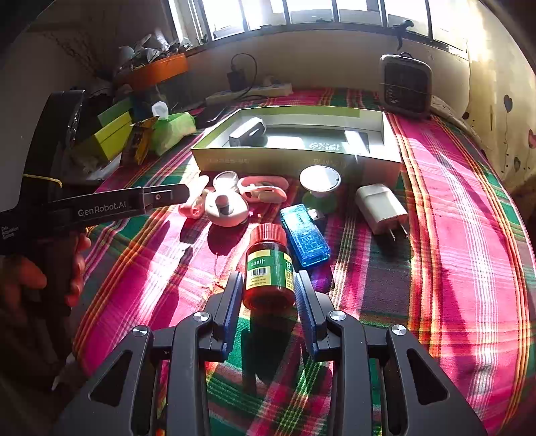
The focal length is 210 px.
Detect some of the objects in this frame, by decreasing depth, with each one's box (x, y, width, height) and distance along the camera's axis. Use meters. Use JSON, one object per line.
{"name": "white power strip", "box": [205, 83, 87, 23], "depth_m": 0.457}
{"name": "orange storage box", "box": [119, 54, 69, 37], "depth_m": 0.438}
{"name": "open cardboard box", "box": [192, 106, 209, 82], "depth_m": 0.224}
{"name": "pink plastic clip", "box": [238, 176, 51, 28], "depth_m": 0.190}
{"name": "white round plastic device", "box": [205, 190, 44, 37], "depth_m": 0.177}
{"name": "white round plastic device", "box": [299, 165, 42, 33], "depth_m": 0.160}
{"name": "white power adapter", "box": [355, 184, 53, 56], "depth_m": 0.142}
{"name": "brown pill bottle", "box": [243, 223, 52, 90], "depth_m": 0.105}

